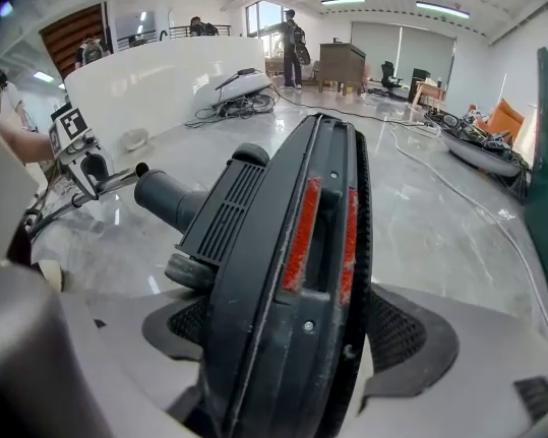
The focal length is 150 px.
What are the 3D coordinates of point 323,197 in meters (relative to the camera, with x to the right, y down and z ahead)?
(0.035, -0.015, 0.104)

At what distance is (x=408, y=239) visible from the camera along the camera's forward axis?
0.624 feet

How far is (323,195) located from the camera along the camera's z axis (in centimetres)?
10.3

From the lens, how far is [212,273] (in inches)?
3.25

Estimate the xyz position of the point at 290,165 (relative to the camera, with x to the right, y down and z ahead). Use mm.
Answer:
(11, -39, 107)

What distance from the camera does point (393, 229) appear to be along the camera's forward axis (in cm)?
20.7

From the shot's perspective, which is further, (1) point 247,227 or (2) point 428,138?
(2) point 428,138

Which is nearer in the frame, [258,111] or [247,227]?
[247,227]

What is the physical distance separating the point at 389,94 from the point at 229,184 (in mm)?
6032

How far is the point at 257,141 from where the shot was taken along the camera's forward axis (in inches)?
19.06

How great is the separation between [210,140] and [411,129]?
105.2 centimetres

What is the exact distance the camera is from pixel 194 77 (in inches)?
29.09

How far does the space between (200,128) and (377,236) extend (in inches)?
35.42

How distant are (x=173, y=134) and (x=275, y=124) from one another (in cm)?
57.8

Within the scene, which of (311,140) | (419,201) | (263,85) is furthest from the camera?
(263,85)

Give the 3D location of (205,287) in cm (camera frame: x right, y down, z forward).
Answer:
(-3.8, 3.7, 7.9)

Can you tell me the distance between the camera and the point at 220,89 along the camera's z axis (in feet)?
2.452

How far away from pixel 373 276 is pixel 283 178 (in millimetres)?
169

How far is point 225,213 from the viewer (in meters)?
0.099

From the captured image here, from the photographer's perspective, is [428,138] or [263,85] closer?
[428,138]

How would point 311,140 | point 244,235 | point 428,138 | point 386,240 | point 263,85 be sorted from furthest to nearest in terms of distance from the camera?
point 263,85 > point 428,138 > point 386,240 > point 311,140 > point 244,235

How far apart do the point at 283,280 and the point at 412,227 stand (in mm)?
262

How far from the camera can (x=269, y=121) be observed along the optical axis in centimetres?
66.7
